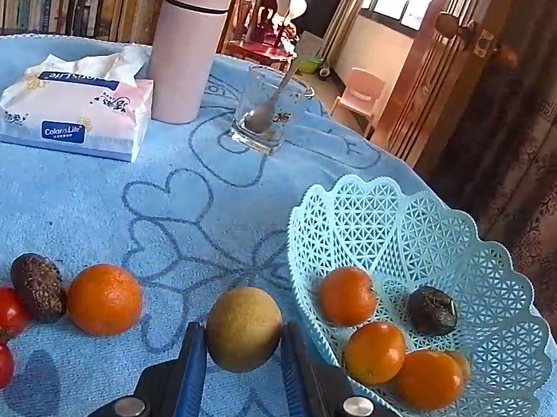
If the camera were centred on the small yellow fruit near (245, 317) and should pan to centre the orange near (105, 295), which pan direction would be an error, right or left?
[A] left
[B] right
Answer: B
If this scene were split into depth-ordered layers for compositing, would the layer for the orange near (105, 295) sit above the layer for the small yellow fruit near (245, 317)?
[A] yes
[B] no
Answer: B
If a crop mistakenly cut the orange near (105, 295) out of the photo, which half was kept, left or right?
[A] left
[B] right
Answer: B
